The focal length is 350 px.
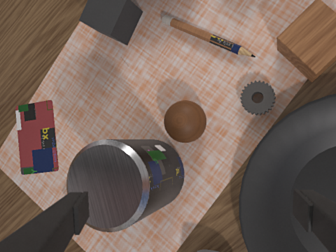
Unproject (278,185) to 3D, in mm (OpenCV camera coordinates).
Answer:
(106, 57, 334)

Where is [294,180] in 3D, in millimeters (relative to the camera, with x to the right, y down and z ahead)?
(121, 53, 334)

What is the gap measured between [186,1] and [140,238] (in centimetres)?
26.2

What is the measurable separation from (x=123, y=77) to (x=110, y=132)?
64 millimetres

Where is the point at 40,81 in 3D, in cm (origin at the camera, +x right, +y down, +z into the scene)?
(-15.6, -5.4, 43.3)

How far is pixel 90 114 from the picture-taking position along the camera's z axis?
0.410 metres

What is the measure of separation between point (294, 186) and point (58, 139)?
0.269m

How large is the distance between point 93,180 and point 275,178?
0.170 metres

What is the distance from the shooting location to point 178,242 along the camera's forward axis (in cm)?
37.2

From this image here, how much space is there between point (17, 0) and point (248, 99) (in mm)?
318

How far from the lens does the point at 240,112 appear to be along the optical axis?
0.356m

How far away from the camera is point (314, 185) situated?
32.9 centimetres

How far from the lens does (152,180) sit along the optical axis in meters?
0.278

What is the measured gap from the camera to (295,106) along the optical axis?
340 mm

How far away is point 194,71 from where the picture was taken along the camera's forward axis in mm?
373

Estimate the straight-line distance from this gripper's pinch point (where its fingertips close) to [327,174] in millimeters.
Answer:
218

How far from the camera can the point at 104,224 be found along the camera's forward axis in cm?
27.8

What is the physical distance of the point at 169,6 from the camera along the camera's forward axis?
0.384 metres

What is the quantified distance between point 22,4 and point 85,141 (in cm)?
19.5
